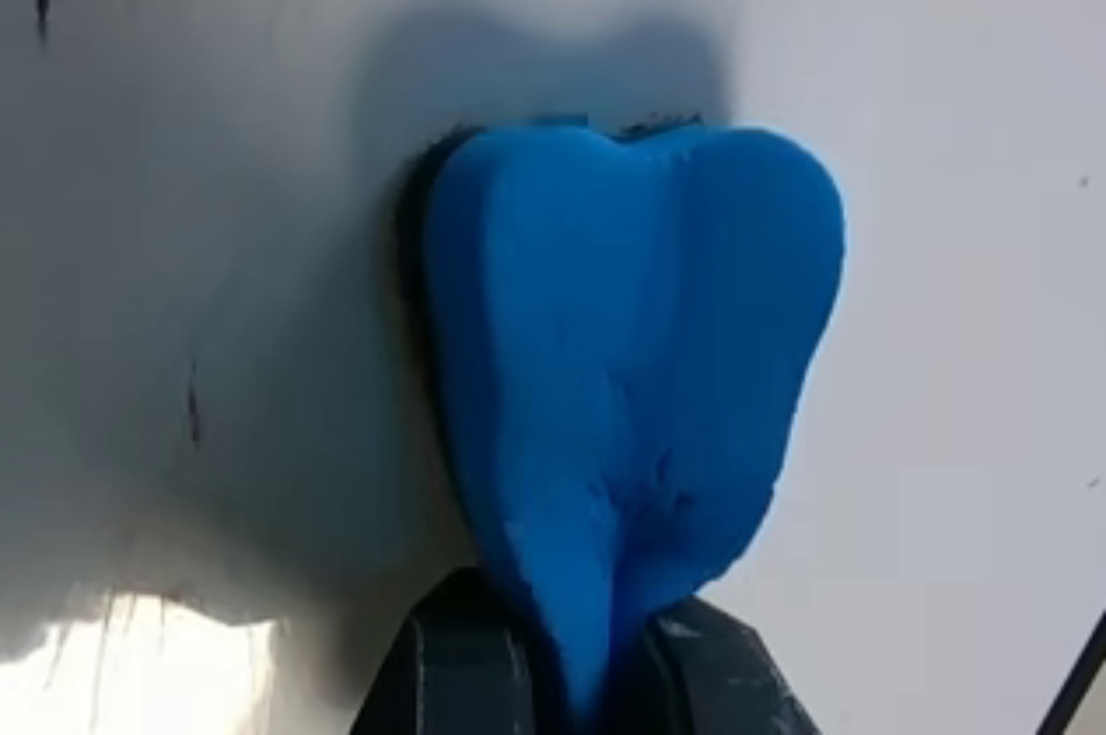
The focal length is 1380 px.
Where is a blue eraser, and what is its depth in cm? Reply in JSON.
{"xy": [631, 313], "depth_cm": 11.1}
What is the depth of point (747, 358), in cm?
11.4
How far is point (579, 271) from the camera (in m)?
0.109
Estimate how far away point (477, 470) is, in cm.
11.2
